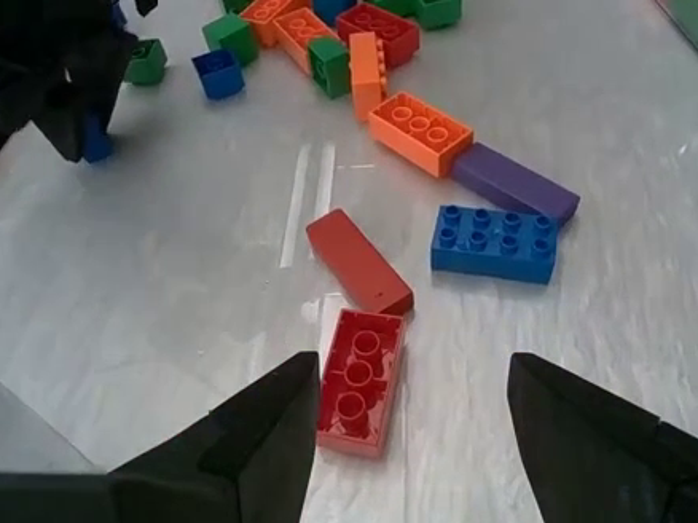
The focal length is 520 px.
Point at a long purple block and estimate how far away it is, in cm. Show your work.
Position in the image: (488, 174)
Endpoints: (457, 157), (569, 217)
Size in the image = √((569 − 457)² + (217 − 157)²) = 127 px
Actual size ≈ 7.7 cm
Depth = focal length × actual size / size in the image = 520 × 7.7 / 127 = 31.5 cm
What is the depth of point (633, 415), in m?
0.08
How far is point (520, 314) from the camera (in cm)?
26.8
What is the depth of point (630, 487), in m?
0.06
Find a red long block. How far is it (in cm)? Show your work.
Position in the image: (378, 292)
Endpoints: (341, 283), (376, 252)
Size in the image = √((376 − 341)² + (283 − 252)²) = 47 px
Actual size ≈ 2.5 cm
Depth = focal length × actual size / size in the image = 520 × 2.5 / 47 = 27.7 cm
